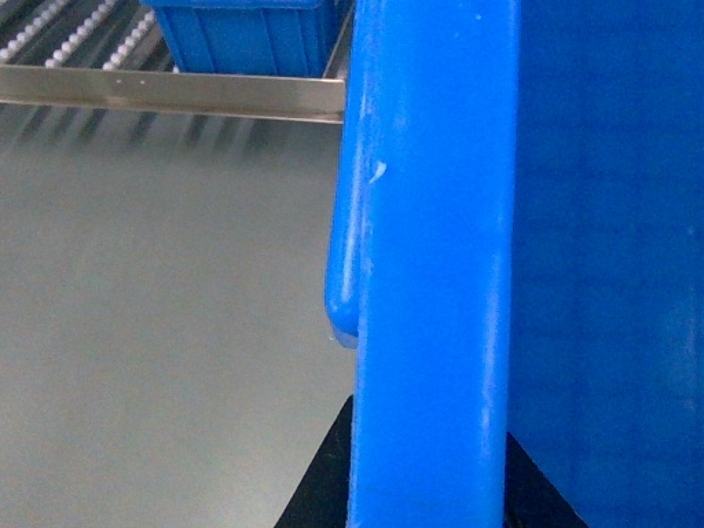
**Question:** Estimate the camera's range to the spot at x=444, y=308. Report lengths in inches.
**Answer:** approximately 2.4 in

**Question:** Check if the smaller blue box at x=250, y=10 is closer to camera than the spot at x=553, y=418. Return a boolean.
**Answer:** false

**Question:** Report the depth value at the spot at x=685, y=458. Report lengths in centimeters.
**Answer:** approximately 19.1 cm

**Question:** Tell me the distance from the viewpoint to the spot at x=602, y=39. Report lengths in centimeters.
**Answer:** approximately 22.9 cm

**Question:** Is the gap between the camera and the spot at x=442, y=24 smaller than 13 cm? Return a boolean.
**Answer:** true

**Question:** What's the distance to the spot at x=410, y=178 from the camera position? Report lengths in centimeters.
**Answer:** approximately 6.5 cm

